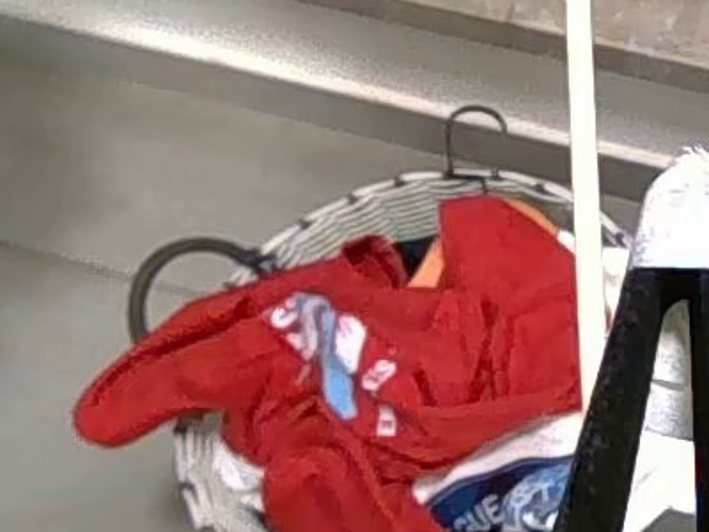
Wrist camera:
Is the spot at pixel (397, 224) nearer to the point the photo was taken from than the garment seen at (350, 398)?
no
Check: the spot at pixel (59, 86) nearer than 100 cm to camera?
no
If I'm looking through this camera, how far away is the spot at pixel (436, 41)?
Its depth is about 117.2 cm.
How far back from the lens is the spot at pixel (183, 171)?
Roughly 134.6 cm.
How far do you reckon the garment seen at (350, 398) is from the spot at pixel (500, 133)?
Somewhere around 52.5 cm.
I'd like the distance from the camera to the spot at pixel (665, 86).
Roughly 103.7 cm.
